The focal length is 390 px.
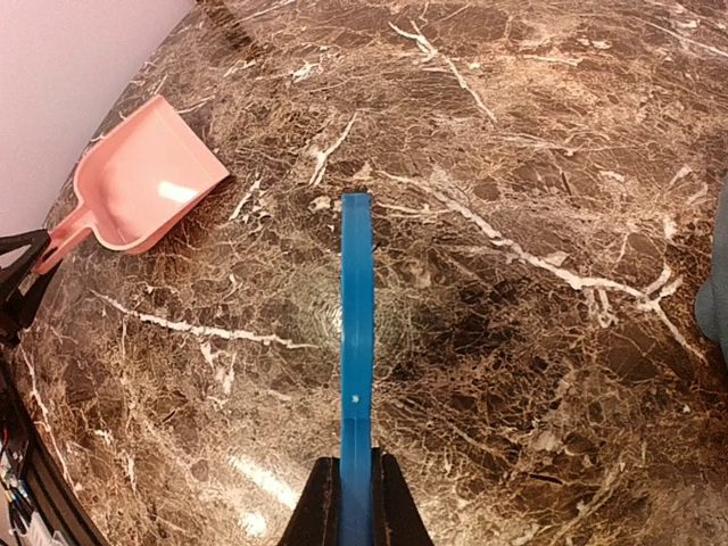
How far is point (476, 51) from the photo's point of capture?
0.873ft

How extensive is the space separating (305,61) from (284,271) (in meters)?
0.220

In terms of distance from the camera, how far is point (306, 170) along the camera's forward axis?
28.1cm

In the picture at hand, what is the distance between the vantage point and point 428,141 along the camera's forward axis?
0.250 meters

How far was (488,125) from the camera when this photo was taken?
9.34 inches

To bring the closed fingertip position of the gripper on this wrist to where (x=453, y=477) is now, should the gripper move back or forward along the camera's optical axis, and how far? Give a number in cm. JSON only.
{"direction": "forward", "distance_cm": 7.9}

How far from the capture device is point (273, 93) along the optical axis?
0.336 metres

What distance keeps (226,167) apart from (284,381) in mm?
195

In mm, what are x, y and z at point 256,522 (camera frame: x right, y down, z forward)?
(-59, 150, 198)

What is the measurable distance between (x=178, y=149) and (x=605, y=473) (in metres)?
0.413

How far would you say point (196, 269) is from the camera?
0.947 ft

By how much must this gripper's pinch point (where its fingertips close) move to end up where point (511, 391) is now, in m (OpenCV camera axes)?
(0.078, 0.007, 0.084)

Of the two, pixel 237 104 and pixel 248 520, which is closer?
pixel 248 520

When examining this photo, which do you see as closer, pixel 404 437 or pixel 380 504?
pixel 380 504

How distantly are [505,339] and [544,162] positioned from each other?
112 millimetres

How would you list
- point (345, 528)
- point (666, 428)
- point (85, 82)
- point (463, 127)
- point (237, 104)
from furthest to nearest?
point (85, 82)
point (237, 104)
point (463, 127)
point (666, 428)
point (345, 528)

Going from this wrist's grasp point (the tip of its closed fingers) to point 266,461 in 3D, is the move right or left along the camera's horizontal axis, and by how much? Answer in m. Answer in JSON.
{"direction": "left", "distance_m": 0.052}

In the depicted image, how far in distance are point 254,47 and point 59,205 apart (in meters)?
0.367

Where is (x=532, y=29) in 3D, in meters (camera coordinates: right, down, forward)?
(0.148, -0.202, 0.255)

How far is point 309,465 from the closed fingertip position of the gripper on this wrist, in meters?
0.124

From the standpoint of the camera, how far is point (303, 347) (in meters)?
0.230

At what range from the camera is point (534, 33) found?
253 mm

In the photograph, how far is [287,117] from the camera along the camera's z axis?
314mm

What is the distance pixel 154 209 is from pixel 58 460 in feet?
0.898

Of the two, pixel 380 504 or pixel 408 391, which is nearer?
pixel 380 504

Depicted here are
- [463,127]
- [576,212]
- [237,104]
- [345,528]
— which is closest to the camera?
[345,528]

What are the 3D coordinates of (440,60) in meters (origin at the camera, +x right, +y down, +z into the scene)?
(0.070, -0.170, 0.275)
